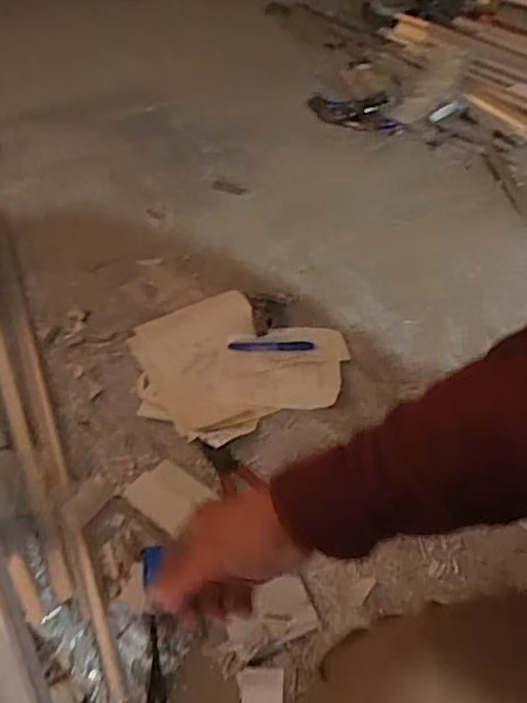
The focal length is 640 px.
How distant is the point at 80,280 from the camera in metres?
1.160

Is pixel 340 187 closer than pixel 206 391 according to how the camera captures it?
No

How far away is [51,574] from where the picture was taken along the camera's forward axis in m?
0.749

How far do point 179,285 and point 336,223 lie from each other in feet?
1.089

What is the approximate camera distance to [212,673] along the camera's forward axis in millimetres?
673

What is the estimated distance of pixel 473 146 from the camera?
1436mm

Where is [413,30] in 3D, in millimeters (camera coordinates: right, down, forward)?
(442, -945, 1862)

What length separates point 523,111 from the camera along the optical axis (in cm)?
148.0

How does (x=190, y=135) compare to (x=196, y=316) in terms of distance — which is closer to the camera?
(x=196, y=316)

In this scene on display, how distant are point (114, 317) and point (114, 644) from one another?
56.0cm

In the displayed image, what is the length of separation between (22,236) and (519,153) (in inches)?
42.45

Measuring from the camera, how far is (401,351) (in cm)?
101.2

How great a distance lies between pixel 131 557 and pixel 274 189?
0.873 m

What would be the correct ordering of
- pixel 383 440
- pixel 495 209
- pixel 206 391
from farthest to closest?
pixel 495 209
pixel 206 391
pixel 383 440

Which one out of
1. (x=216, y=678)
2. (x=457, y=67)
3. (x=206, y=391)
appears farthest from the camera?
(x=457, y=67)

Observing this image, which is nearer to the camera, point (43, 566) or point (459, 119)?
point (43, 566)

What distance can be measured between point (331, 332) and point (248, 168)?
56.4 centimetres

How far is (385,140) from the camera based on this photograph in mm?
1498

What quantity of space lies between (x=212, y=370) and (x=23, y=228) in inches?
24.74

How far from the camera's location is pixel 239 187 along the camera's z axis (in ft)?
4.597

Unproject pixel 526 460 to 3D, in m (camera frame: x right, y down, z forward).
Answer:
(0.158, 0.066, 0.382)

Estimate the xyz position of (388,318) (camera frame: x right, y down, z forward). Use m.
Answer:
(0.211, -0.056, 1.066)

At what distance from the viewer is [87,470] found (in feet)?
2.888
